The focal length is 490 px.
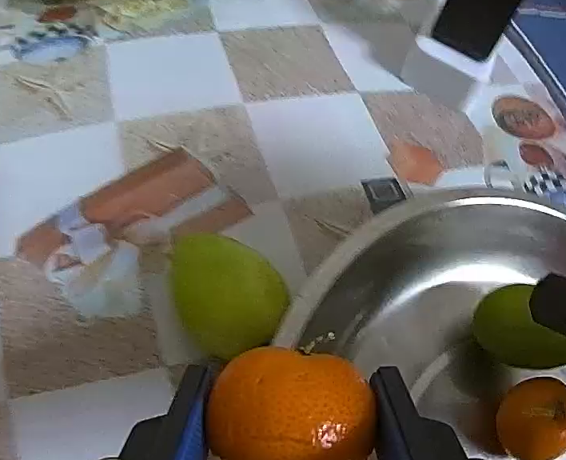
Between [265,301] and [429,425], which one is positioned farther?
[265,301]

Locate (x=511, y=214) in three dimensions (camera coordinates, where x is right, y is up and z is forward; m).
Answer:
(0.104, 0.008, 0.208)

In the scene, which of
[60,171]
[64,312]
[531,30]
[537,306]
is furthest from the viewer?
[531,30]

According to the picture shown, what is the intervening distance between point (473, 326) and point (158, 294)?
134 mm

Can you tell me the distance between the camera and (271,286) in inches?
6.57

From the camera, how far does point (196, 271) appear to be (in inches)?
6.63

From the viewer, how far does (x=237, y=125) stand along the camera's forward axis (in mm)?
240

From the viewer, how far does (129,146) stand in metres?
0.224

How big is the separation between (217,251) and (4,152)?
12.7 cm

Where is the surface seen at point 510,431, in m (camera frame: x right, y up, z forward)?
(0.090, -0.079, 0.167)

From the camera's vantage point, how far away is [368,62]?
0.282m

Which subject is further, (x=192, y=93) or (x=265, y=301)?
(x=192, y=93)

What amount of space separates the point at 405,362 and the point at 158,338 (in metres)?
0.100

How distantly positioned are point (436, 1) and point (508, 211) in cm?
20.8

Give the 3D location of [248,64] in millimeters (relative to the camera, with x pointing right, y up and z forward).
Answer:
(-19, 92, 263)

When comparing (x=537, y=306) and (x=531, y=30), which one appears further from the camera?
(x=531, y=30)

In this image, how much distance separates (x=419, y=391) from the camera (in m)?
0.189

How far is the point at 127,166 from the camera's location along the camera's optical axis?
8.59 inches

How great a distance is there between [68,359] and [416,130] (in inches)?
8.20

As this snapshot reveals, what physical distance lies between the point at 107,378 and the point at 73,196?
8.3cm

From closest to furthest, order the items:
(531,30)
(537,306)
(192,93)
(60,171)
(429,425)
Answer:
(429,425) → (537,306) → (60,171) → (192,93) → (531,30)

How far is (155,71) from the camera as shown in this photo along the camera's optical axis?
0.249 meters

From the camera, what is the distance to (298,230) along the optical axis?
0.217 metres
